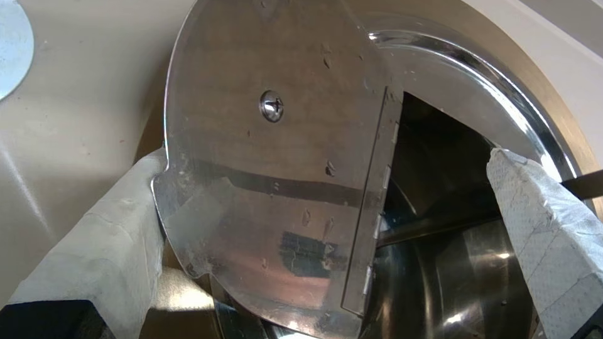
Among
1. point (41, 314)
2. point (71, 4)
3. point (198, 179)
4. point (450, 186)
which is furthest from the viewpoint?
point (450, 186)

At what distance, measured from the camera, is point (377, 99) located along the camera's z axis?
189mm

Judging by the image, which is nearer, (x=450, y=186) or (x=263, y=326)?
(x=263, y=326)

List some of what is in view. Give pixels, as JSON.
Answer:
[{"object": "stainless lid", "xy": [275, 207]}, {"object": "dark basin", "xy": [451, 282]}]

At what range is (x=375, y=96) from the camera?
0.19 m

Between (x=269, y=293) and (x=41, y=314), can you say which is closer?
(x=41, y=314)

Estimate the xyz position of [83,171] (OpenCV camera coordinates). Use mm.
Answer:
(-77, 1, 144)

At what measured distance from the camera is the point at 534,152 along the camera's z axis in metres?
0.25

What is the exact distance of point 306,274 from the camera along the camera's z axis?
155mm

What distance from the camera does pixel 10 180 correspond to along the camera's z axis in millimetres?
133

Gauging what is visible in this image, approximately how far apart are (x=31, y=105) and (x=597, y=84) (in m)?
0.38

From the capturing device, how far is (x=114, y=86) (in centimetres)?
15.8

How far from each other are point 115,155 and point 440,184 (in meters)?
0.16

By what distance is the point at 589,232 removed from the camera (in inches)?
3.56

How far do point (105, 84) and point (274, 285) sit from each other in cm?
10.0

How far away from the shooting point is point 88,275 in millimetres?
79

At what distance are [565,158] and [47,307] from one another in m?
0.28

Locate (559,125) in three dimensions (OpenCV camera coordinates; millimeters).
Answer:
(168, -28, 265)
